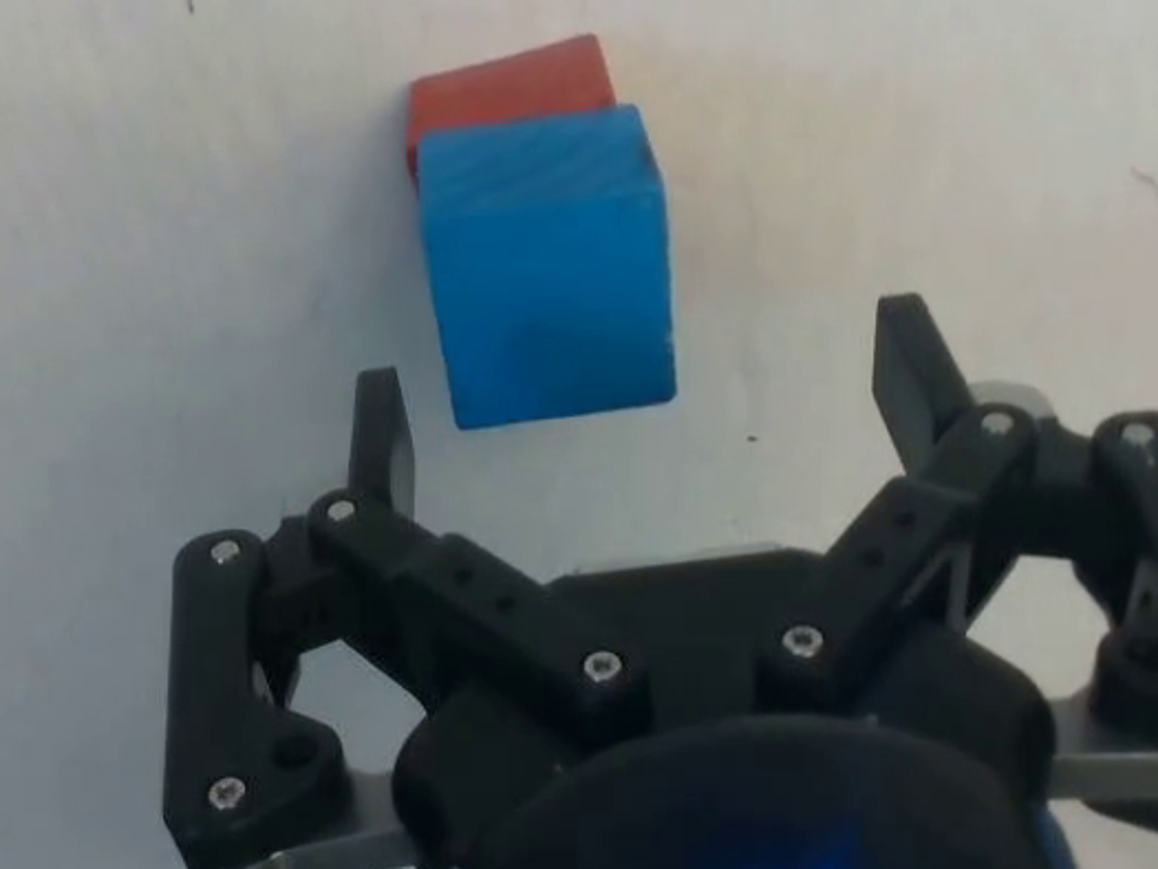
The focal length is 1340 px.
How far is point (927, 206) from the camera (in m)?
0.364
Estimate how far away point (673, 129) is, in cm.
35.1
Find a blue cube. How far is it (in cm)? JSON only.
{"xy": [543, 208], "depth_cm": 26.2}
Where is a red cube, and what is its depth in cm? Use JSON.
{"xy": [556, 78], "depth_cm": 31.5}
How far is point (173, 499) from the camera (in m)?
0.418
